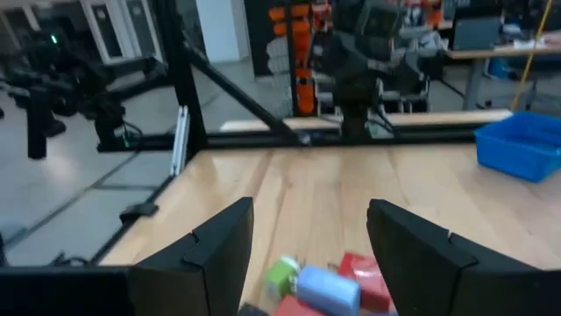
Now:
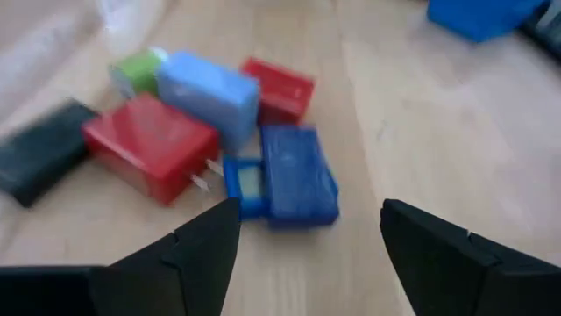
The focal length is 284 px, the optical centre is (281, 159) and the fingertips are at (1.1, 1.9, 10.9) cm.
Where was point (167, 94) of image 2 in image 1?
[301, 296]
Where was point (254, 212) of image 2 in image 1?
out of view
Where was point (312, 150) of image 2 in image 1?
out of view
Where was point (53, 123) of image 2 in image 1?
out of view
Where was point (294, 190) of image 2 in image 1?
out of view
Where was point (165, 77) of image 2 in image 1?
[300, 287]
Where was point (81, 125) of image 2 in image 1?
out of view
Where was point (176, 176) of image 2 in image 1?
out of view
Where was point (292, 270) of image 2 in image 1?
out of view
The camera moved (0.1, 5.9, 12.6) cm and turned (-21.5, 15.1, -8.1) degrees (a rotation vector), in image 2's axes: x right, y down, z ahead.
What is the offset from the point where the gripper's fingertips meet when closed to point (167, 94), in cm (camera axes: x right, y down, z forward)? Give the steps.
Match in image 1: (301, 296)
Lens distortion: small
Without the rotation = (301, 296) rotated by (21.5, -15.1, 8.1) degrees = (216, 178)
Shift in y = 178 − 94 = 84 px
Pixels from centre = 178 − 159 = 19 px
Depth = (focal length × move down − pixels from centre × move ahead) ÷ shift = (284 × 5.9 − 19 × 12.6) ÷ 84 = (1675.6 − 239.4) ÷ 84 = 1436.2 ÷ 84 = 17.1 cm
Right of the camera = (x − centre x) × depth ÷ focal length = (167 − 281) × 17.1 ÷ 284 = -6.9 cm
Down from the camera = (y − centre y) × depth ÷ focal length = (94 − 159) × 17.1 ÷ 284 = -3.9 cm
From the fingertips = (right, down, depth) − fingertips = (-6.9, -3.9, 17.1) − (1.1, 1.9, 10.9) = (-8.0, -5.8, 6.2) cm
Between the fingers? no
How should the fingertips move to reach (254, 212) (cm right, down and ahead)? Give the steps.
Match in image 1: out of view, so can't triangulate
Estimated depth ≈ 15.0 cm
Right of the camera = (x − centre x) × depth ÷ focal length = (254 − 281) × 15.0 ÷ 284 = -1.4 cm
Down from the camera = (y − centre y) × depth ÷ focal length = (212 − 159) × 15.0 ÷ 284 = 2.8 cm
From the fingertips = (right, down, depth) − fingertips = (-1.4, 2.8, 15.0) − (1.1, 1.9, 10.9) = (-2.5, 0.9, 4.1) cm
Between the fingers? no
